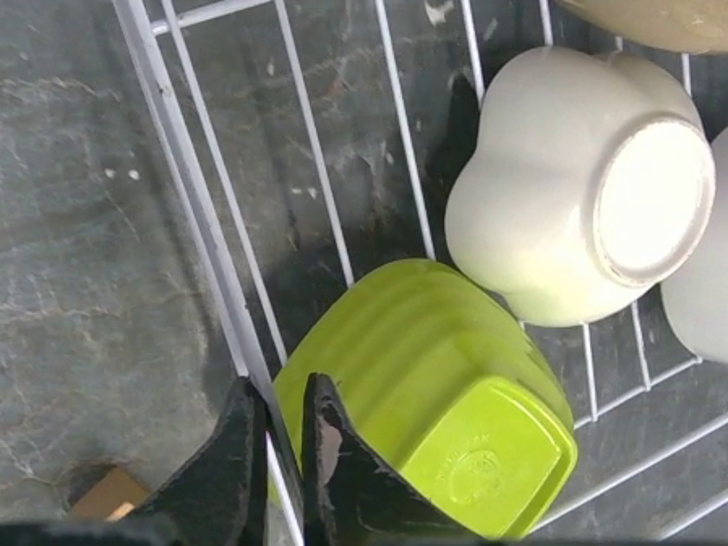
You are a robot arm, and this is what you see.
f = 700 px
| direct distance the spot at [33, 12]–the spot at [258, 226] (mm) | 93 |
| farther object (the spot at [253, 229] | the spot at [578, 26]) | spot at [578, 26] |
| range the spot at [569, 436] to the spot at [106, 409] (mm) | 150 |
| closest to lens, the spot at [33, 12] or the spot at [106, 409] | spot at [33, 12] |
